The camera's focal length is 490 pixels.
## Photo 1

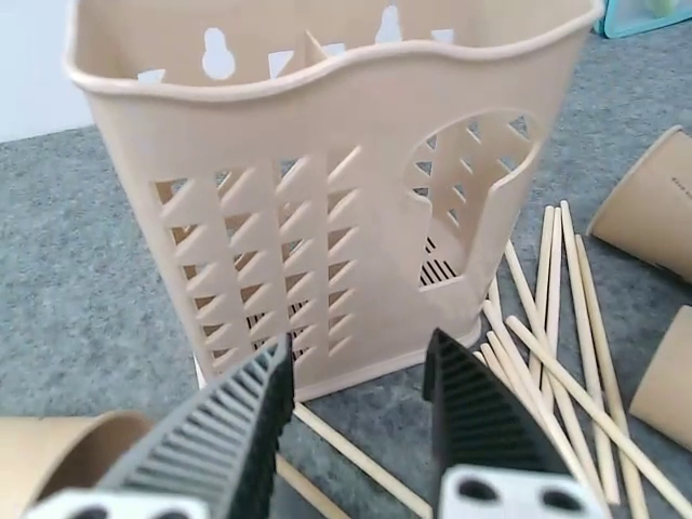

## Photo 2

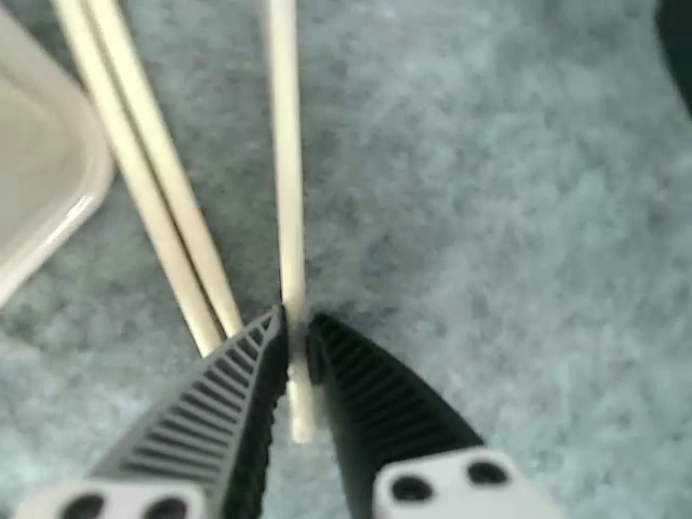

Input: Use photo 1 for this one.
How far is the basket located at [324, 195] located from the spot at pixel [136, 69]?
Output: 8.2 centimeters.
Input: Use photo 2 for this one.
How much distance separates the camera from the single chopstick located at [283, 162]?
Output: 11.7 centimeters.
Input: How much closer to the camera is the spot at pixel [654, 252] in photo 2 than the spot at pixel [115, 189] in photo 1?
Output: 22.3 centimeters.
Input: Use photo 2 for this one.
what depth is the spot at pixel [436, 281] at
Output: 12.2 centimeters.
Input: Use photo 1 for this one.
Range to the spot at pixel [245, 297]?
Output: 17.1 centimeters.
